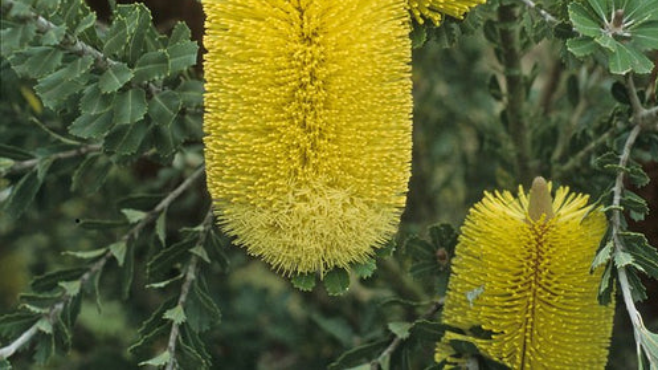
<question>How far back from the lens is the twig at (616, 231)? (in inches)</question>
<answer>25.2 inches</answer>
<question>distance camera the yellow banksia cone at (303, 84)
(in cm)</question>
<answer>57.5 centimeters</answer>
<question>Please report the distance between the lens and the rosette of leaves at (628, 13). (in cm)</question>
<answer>65.0 centimeters</answer>
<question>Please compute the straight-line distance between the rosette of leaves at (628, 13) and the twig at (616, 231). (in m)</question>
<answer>0.093 meters</answer>
